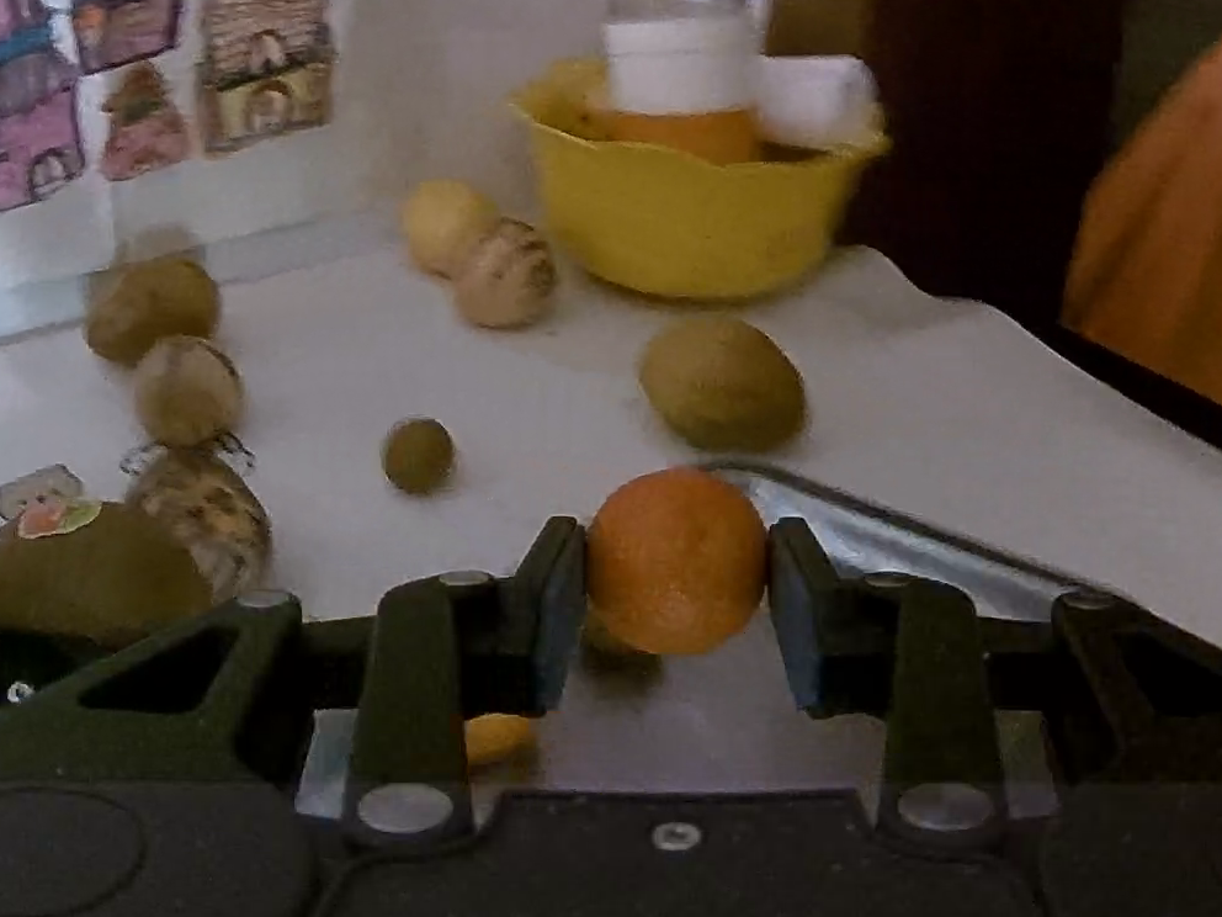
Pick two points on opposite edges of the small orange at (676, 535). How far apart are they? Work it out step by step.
Actual span: about 3.0 cm
Edges: (676, 468), (676, 655)
Span in pixels = 655 - 468 = 187 px
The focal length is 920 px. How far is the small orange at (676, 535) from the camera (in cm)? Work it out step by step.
Depth = focal length * actual span / span in pixels = 920 * 3.0 / 187 = 14.8 cm
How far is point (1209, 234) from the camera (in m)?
0.615
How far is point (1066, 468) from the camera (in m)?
0.397
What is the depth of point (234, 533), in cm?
26.5
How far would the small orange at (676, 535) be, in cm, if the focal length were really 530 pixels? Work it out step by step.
Depth = focal length * actual span / span in pixels = 530 * 3.0 / 187 = 8.5 cm
